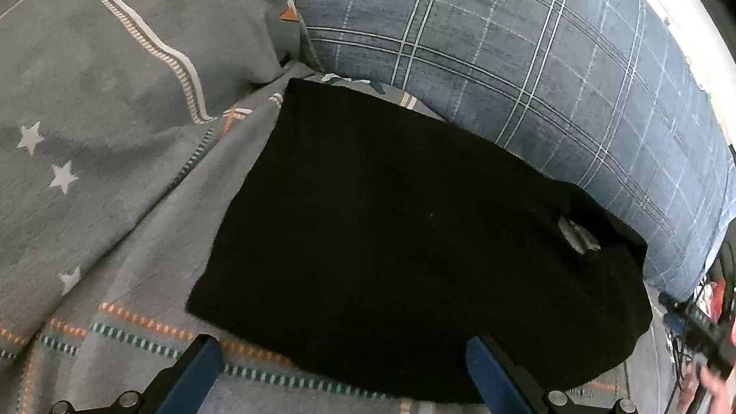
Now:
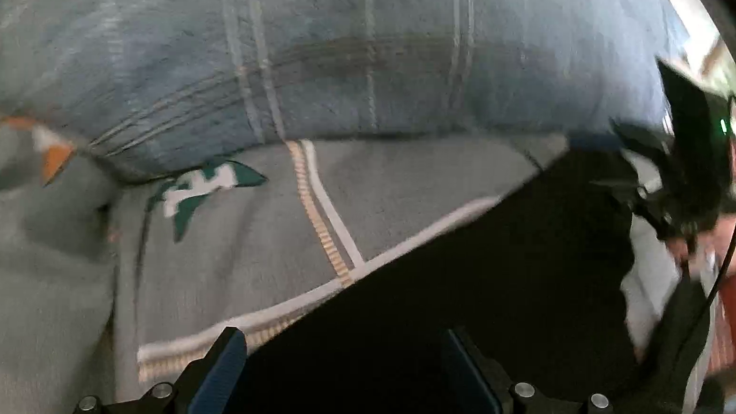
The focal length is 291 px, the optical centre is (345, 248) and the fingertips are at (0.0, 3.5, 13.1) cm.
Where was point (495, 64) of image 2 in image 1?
[544, 120]
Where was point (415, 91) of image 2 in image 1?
[486, 108]
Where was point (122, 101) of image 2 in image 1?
[340, 19]
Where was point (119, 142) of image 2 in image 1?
[322, 35]
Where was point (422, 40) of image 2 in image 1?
[500, 81]
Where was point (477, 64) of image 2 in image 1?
[531, 113]
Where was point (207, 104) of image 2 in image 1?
[379, 46]
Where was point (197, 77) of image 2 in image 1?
[382, 32]
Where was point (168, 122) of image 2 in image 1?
[354, 42]
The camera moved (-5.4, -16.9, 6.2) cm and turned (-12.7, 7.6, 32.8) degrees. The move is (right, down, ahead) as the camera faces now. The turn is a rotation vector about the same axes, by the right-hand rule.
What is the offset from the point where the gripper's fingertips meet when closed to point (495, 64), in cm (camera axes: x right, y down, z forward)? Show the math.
In image 1: (544, 120)
Lens distortion: too large to triangulate
Estimated depth ≈ 19.1 cm
Right of the camera ≈ 13.0 cm
Down from the camera ≈ -16.0 cm
Offset = (right, down, depth) − fingertips = (13.0, -16.0, 19.1) − (0.0, 3.5, 13.1) = (13.0, -19.5, 6.0) cm
Between the fingers? no
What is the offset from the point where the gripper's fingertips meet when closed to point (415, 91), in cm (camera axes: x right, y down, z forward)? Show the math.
In image 1: (486, 108)
Lens distortion: too large to triangulate
Estimated depth ≈ 19.6 cm
Right of the camera ≈ 5.4 cm
Down from the camera ≈ -12.1 cm
Offset = (right, down, depth) − fingertips = (5.4, -12.1, 19.6) − (0.0, 3.5, 13.1) = (5.4, -15.6, 6.5) cm
Between the fingers? no
